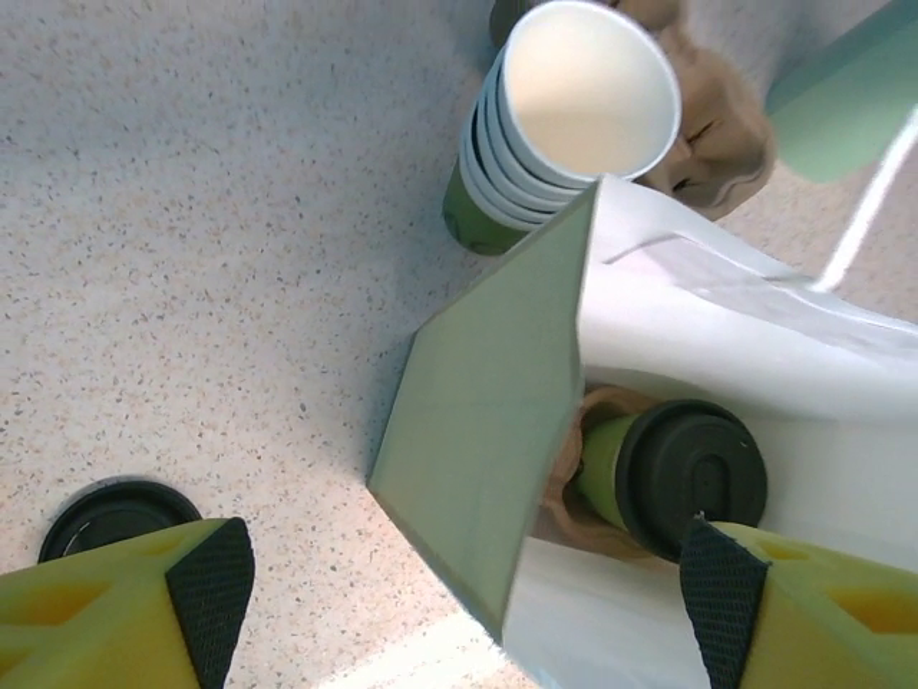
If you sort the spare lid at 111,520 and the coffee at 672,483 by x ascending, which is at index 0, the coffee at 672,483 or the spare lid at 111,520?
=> The spare lid.
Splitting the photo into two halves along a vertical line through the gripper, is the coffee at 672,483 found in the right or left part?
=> Right.
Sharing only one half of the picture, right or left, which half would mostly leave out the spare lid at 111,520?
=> Right.
